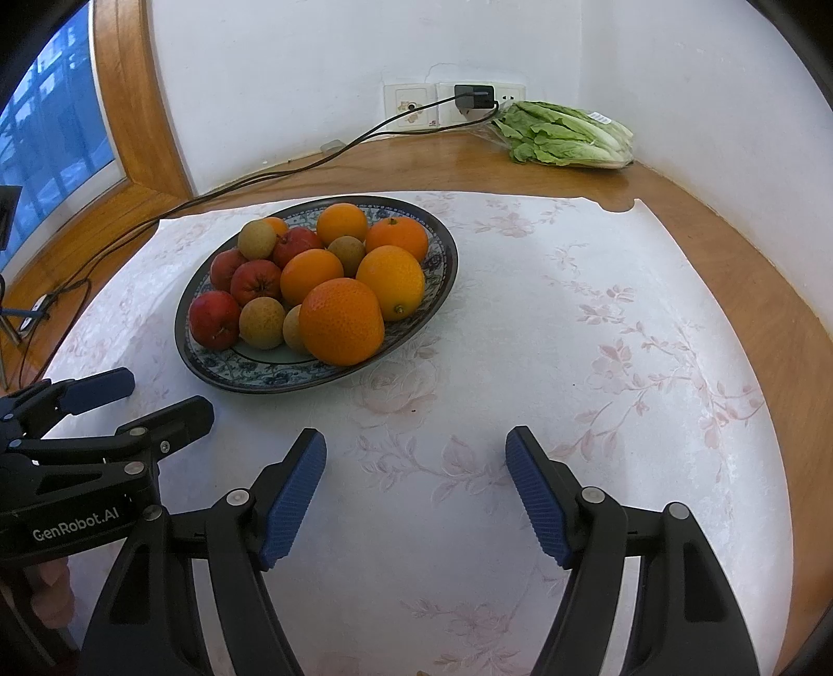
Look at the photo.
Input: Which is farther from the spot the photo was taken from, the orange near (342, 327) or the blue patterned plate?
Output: The blue patterned plate
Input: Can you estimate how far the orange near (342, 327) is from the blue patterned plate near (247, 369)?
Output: 6.4 cm
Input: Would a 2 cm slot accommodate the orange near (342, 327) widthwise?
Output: Nope
